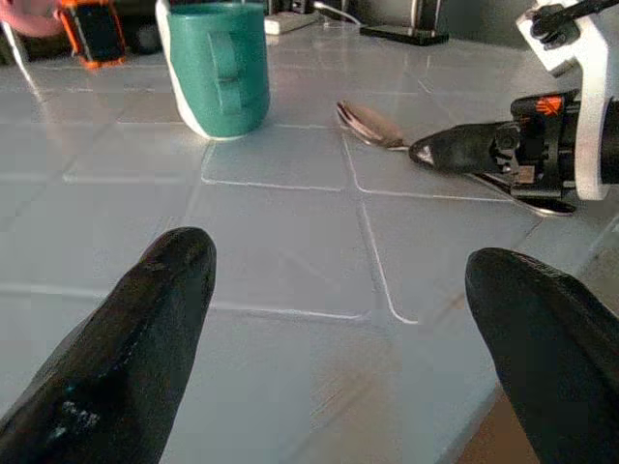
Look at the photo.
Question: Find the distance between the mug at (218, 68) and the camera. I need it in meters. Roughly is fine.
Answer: The camera is 0.28 m from the mug at (218, 68).

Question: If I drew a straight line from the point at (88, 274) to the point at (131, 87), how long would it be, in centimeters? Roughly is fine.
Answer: Just about 34 cm.

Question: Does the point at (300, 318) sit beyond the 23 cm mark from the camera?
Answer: no

